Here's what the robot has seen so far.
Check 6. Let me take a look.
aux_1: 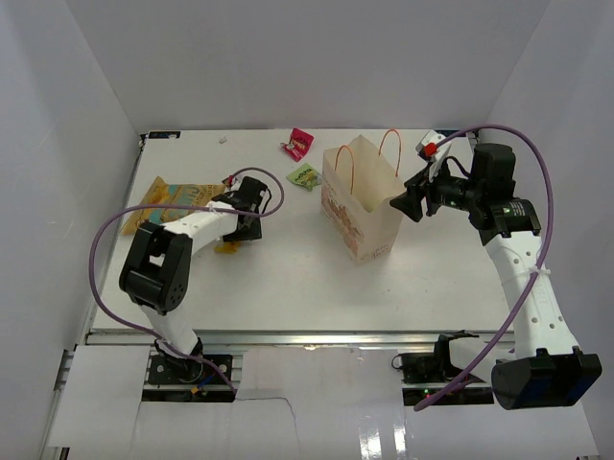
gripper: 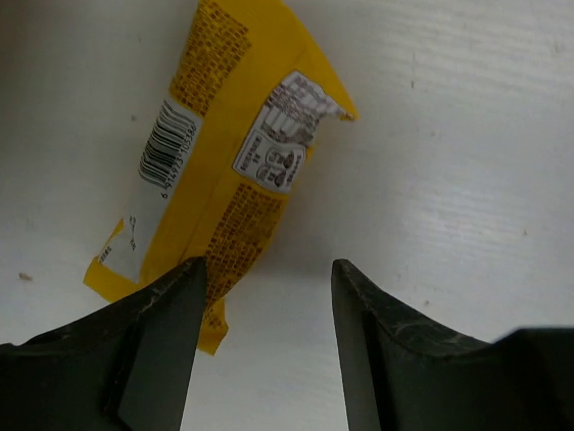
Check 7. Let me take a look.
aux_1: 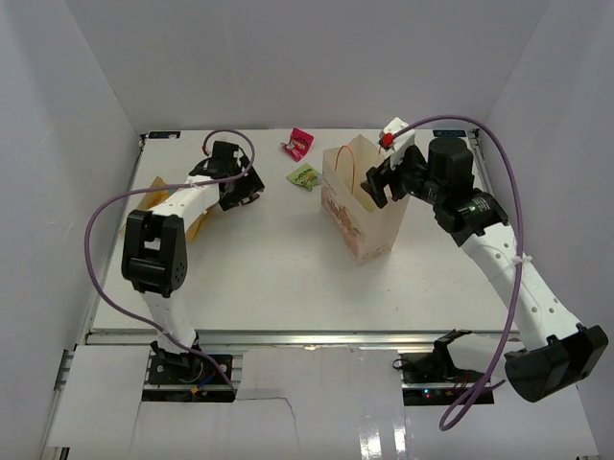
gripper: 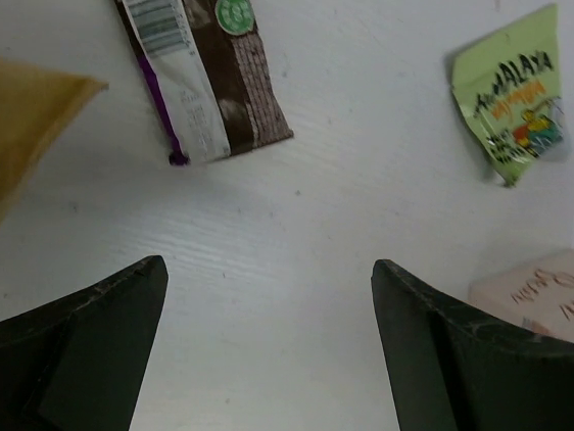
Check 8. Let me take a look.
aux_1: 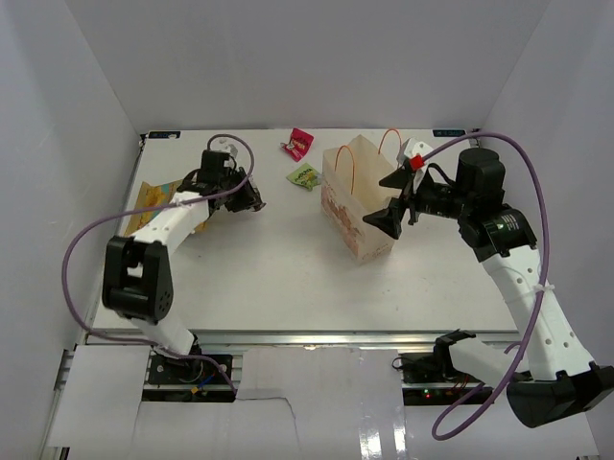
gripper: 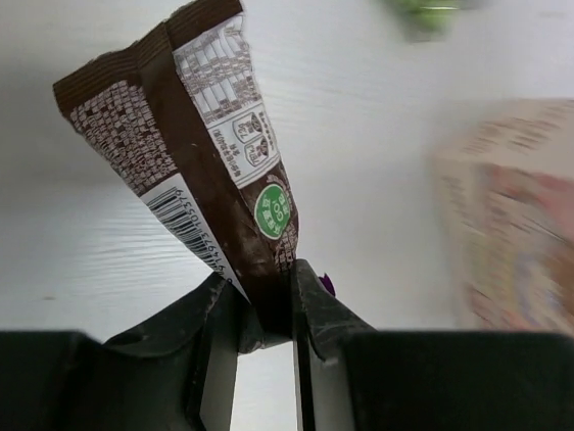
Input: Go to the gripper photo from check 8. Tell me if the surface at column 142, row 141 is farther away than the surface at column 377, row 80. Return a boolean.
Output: false
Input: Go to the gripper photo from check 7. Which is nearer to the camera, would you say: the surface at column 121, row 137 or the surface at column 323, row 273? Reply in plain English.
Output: The surface at column 121, row 137 is closest.
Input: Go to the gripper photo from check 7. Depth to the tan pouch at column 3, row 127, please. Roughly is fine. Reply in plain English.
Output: 0.10 m from the camera.
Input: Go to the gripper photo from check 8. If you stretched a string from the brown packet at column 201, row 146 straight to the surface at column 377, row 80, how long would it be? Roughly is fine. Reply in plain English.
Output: Around 0.19 m, point to point.
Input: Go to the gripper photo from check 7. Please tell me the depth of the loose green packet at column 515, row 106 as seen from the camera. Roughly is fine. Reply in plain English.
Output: The camera is 0.26 m from the loose green packet at column 515, row 106.
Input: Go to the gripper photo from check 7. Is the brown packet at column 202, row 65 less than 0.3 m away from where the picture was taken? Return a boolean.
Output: true
